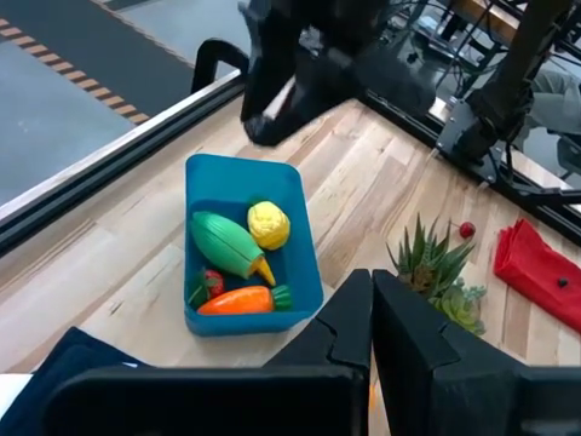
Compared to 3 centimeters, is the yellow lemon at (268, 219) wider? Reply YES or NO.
YES
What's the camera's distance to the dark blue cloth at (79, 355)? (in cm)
32.2
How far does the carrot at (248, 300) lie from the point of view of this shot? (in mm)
375
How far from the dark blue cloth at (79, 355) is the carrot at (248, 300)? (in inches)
5.7
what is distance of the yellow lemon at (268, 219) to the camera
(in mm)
429
